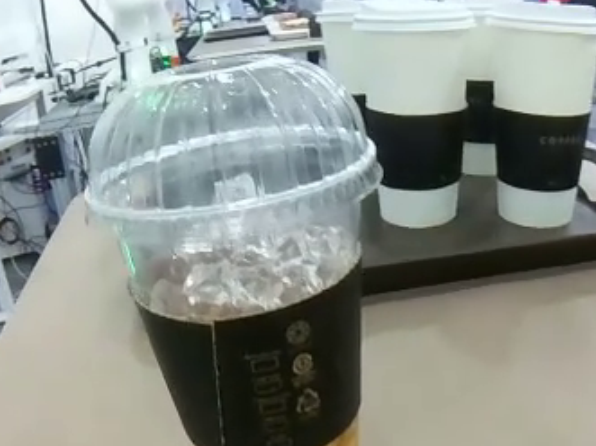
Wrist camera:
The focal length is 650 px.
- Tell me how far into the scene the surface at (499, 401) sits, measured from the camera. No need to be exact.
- 30 cm.
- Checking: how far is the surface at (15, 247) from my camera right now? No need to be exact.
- 267 cm.
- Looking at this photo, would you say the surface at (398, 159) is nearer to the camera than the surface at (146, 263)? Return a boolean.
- False
